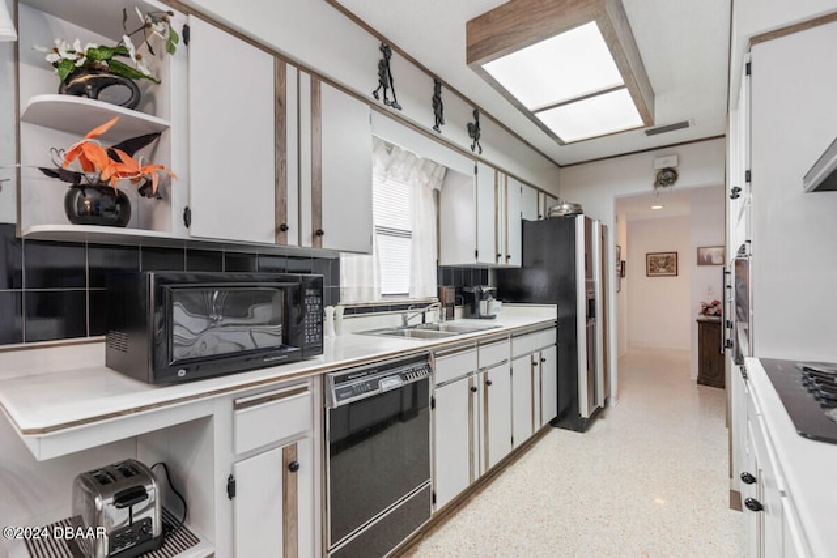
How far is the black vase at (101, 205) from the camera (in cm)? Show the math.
Edges: (63, 203), (131, 207)
True size ≈ 21.1 cm
Size in pixels = √((131 - 63)² + (207 - 203)²) = 68 px
Focal length ≈ 410 px
Distance from the camera = focal length × true size / size in pixels = 410 × 21.1 / 68 = 127.2 cm
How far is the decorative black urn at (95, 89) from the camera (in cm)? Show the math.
Edges: (60, 82), (140, 100)
True size ≈ 26.9 cm
Size in pixels = √((140 - 60)² + (100 - 82)²) = 82 px
Distance from the camera = focal length × true size / size in pixels = 410 × 26.9 / 82 = 134.5 cm
